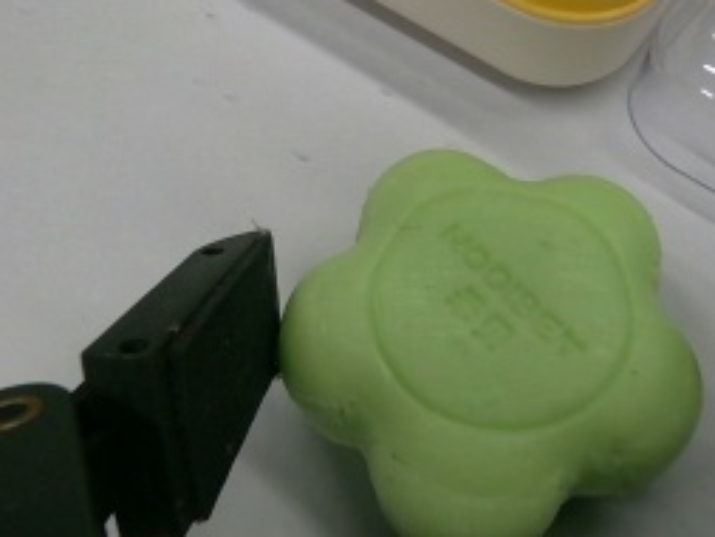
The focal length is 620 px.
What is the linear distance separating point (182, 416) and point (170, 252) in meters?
0.075

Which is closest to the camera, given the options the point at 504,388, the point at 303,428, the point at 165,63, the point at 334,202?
the point at 504,388

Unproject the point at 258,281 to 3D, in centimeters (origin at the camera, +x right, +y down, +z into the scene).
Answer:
(-1.3, 0.2, 8.7)

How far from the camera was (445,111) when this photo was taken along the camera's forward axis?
0.148m

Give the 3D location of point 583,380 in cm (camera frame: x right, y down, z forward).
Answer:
(3.1, 1.5, 8.2)

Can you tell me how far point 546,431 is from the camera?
3.19 inches

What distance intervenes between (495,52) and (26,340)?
0.377 ft

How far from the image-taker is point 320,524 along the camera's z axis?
0.362 ft

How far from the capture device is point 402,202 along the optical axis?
0.099 m

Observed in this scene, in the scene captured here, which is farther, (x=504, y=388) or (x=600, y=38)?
(x=600, y=38)

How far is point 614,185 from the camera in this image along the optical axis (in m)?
0.099

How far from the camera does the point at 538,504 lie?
8.1cm

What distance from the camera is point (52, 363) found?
0.128 meters

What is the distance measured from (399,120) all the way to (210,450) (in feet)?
0.320

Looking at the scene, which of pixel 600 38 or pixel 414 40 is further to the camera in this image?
pixel 414 40

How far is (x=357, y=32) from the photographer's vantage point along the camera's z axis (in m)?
0.161

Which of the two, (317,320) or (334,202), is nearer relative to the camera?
(317,320)

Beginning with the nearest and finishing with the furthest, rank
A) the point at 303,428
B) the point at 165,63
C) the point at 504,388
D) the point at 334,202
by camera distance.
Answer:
the point at 504,388 < the point at 303,428 < the point at 334,202 < the point at 165,63

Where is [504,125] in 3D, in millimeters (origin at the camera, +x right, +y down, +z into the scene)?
(36, -35, 145)

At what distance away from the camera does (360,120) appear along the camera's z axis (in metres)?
0.149

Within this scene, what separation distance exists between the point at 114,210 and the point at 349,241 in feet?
0.169
